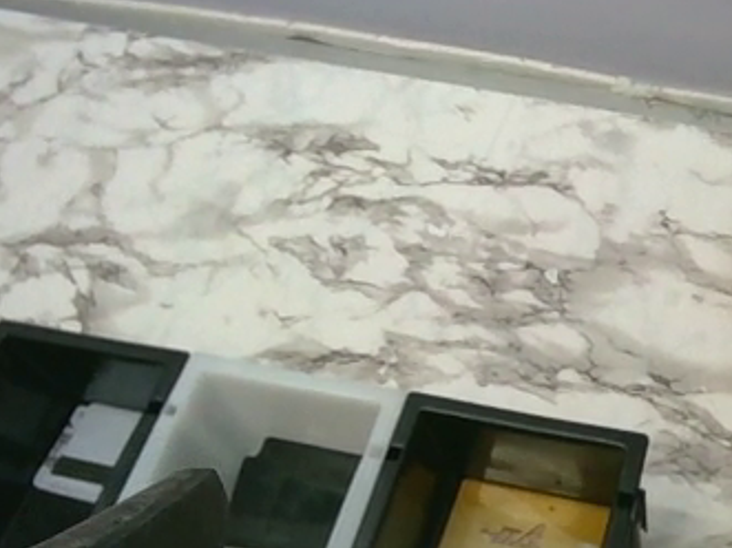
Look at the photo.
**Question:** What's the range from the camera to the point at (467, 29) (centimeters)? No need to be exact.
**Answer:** The point at (467, 29) appears at a camera distance of 71 cm.

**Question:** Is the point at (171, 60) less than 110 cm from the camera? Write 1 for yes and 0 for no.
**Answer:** 1

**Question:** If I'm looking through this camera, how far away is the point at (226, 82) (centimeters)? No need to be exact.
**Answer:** The distance between the lens and the point at (226, 82) is 77 cm.

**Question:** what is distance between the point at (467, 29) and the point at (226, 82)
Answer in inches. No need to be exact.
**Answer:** As the crow flies, the point at (467, 29) to the point at (226, 82) is 7 in.

